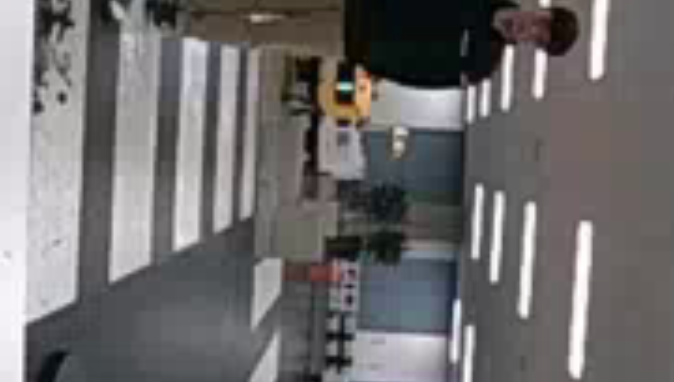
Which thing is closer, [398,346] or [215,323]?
[215,323]

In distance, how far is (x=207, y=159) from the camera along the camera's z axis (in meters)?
4.667

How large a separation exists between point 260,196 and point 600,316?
9.116ft

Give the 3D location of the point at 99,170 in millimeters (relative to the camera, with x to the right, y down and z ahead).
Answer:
(-843, -74, 2926)

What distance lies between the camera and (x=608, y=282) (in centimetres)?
579.7

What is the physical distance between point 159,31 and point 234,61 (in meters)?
1.727

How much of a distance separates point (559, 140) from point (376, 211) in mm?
3033

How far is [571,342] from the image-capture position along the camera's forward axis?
654.8 centimetres

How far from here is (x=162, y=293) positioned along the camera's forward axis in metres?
3.880

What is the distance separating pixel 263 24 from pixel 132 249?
1.090 meters

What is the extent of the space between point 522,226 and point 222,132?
463.3 cm

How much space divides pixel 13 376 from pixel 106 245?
2531 millimetres

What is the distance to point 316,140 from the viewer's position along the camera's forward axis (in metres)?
8.933

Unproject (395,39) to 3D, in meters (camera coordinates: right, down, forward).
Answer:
(0.245, -0.636, 3.403)

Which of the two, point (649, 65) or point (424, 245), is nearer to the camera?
point (649, 65)

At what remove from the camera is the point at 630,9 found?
18.476 ft

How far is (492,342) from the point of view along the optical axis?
9.015 m

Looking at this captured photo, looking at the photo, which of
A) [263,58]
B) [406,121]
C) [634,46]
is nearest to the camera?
[634,46]

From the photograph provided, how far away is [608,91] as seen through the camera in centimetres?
609.2

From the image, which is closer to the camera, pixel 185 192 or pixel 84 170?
pixel 84 170

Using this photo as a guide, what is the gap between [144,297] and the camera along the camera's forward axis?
3.602 m

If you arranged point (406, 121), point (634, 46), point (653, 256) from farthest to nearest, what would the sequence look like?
point (406, 121) > point (634, 46) > point (653, 256)

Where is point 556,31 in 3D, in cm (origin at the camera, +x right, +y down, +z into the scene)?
(93.0, -67.6, 341.0)
